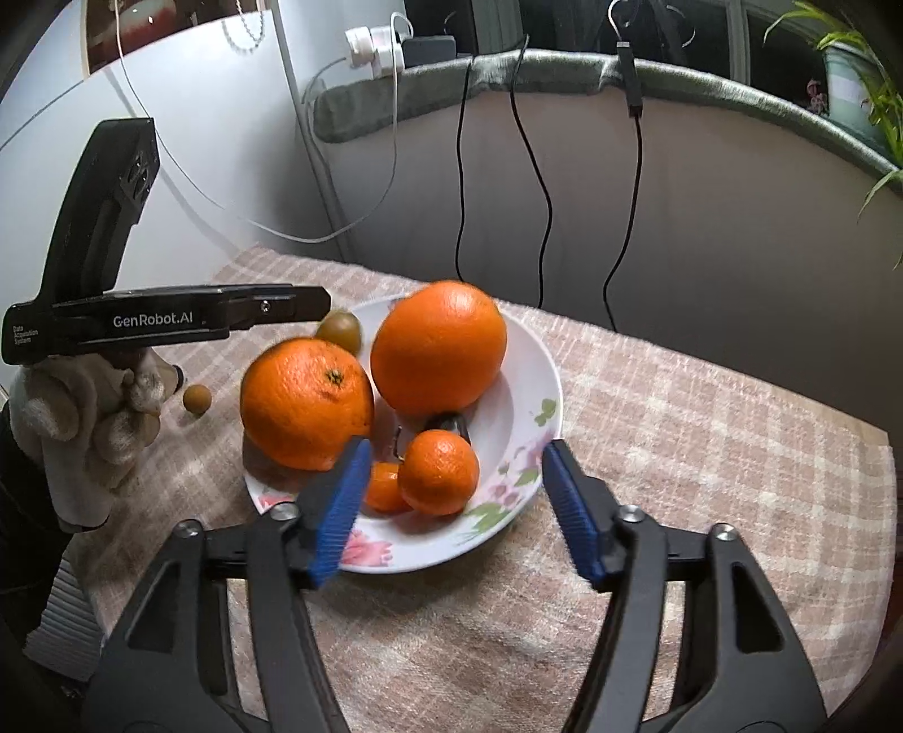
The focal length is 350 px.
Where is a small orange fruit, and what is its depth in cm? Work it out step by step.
Location: (440, 469)
Opposite edges: (404, 459), (476, 487)
Span in pixels = sqrt((476 - 404)^2 + (487 - 459)^2) = 77 px
Real span: about 3.1 cm
Distance from the camera = focal length * real span / span in pixels = 350 * 3.1 / 77 = 14.1 cm
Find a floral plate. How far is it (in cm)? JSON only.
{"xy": [515, 418], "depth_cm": 17.4}
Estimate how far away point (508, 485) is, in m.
0.141
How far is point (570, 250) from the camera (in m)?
0.347
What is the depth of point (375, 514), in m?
0.155
